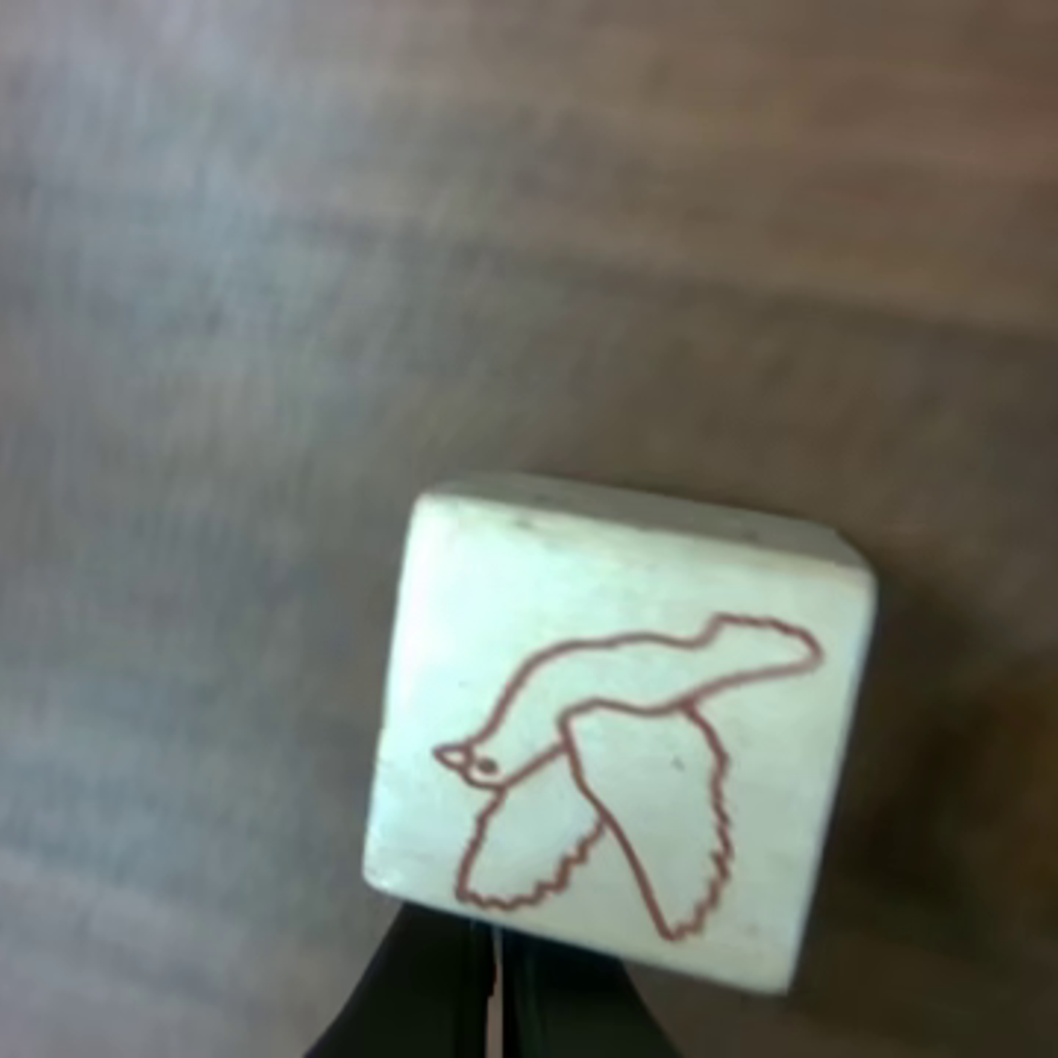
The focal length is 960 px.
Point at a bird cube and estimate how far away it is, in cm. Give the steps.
Location: (633, 630)
Endpoints: (388, 671), (839, 769)
Apparent size = √((839 − 388)² + (769 − 671)²) = 462 px
Real size ≈ 3.2 cm
Distance = focal length × real size / apparent size = 960 × 3.2 / 462 = 6.6 cm
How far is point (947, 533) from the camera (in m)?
0.085
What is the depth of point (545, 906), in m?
0.069
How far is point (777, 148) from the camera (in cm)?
8.3
